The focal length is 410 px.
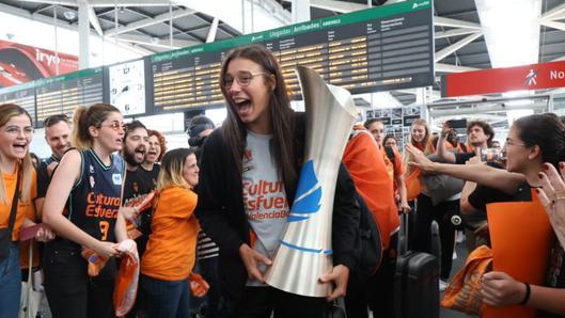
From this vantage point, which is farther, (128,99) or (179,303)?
(128,99)

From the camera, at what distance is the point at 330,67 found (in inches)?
204

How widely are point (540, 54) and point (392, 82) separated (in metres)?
15.8

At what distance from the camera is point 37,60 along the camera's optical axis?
11.0 metres

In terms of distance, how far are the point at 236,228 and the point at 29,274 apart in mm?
1327

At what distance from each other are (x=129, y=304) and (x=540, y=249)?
187 centimetres

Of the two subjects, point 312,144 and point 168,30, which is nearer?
point 312,144

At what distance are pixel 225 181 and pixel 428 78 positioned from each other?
12.3 feet

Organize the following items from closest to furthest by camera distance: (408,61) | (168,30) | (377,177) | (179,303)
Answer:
(377,177) → (179,303) → (408,61) → (168,30)

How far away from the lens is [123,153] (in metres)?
2.70

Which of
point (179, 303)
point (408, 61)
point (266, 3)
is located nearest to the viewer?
point (179, 303)

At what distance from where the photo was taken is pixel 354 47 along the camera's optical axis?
5.04 meters

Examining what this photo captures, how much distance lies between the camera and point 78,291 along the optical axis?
73.4 inches

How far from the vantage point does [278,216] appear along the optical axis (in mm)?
1476

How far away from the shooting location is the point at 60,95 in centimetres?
773

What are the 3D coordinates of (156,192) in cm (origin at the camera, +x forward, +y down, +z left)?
(250, 21, 79)

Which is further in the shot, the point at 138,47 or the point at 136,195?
the point at 138,47

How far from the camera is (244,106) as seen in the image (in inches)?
58.5

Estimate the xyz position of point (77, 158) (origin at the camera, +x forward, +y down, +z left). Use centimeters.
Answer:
(191, 0, 99)

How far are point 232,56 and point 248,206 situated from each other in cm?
56

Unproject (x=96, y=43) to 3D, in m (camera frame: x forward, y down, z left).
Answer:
(12.70, -3.66, 5.90)

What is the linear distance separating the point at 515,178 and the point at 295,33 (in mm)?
4038

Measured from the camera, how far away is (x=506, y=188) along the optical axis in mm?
1946
